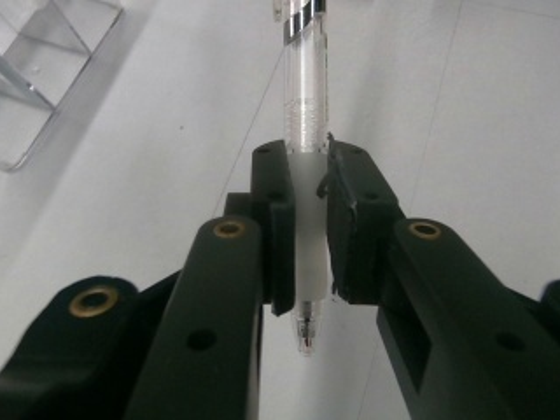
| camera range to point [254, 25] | 23.2 centimeters. |
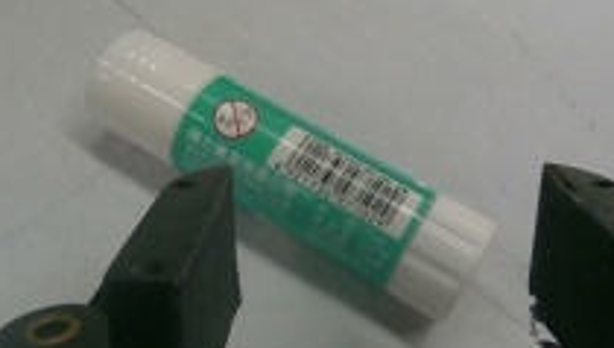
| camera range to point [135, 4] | 19.5 centimeters. |
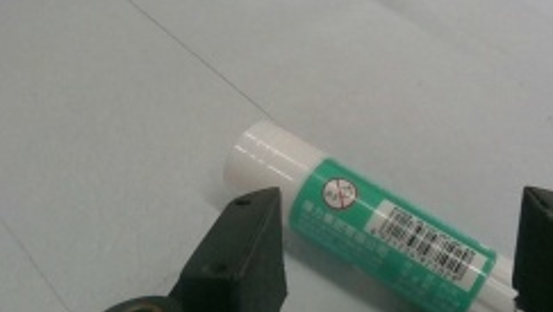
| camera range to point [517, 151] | 18.2 centimeters. |
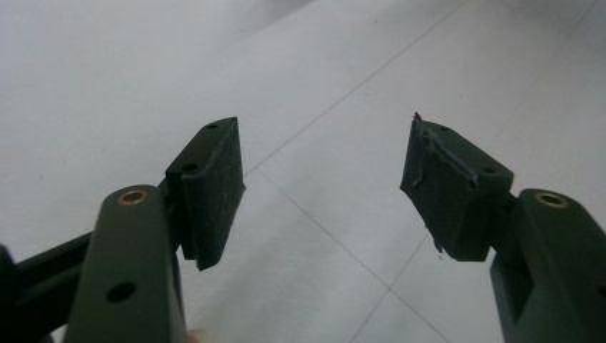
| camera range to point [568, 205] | 7.2 centimeters. |
